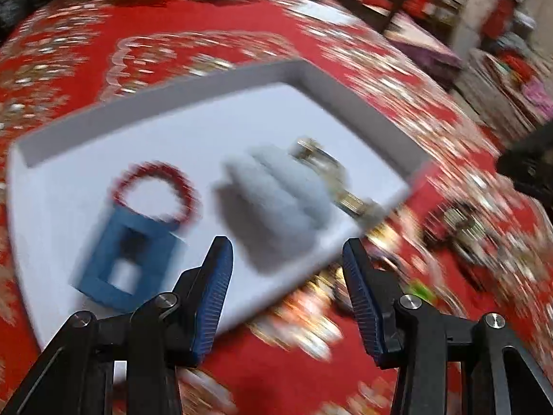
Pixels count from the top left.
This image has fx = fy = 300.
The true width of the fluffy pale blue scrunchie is 52 millimetres.
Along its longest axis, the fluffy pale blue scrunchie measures 82 millimetres.
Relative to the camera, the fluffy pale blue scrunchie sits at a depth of 196 millimetres.
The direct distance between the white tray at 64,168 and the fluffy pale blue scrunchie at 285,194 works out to 199 millimetres.
